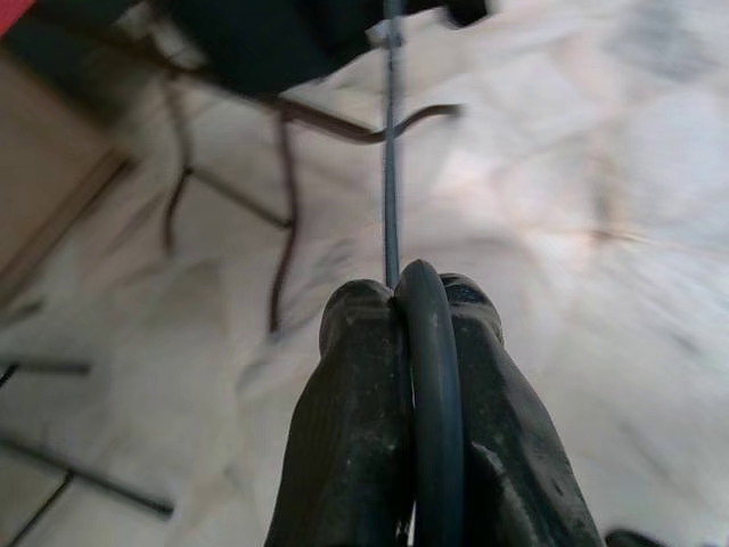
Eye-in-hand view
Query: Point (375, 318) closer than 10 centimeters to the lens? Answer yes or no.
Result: yes
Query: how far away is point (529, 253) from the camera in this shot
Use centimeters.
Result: 82.8 centimeters
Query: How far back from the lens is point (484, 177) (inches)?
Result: 35.8 inches
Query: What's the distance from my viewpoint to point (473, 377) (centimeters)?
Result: 6.3 centimeters
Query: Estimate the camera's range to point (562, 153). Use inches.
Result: 34.3 inches
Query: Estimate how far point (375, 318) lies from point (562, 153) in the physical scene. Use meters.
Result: 0.904 meters
